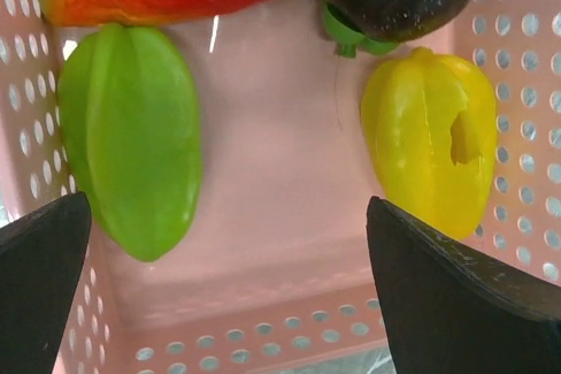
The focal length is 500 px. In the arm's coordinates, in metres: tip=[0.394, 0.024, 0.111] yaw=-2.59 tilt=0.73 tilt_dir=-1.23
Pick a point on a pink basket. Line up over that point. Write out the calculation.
Pink basket: pixel (253, 303)
Where the gripper would land: (207, 167)
Offset right in the image ≈ 0.029 m
Offset up in the image ≈ -0.084 m
Image right, in the arm's axes = (cos(yaw), sin(yaw)) = (cos(-2.59), sin(-2.59)) = (-0.852, -0.524)
Image up, in the arm's axes = (-sin(yaw), cos(yaw)) = (0.524, -0.852)
Move = offset right * image right + offset up * image up = 0.029 * (-0.852, -0.524) + (-0.084) * (0.524, -0.852) = (-0.069, 0.056) m
Target = tip + move = (0.394, 0.024) + (-0.069, 0.056) = (0.325, 0.080) m
Distance to move = sqrt((-0.069)^2 + 0.056^2) = 0.089 m
Already lined up (within 0.02 m)? 0.089 >= 0.02, so no
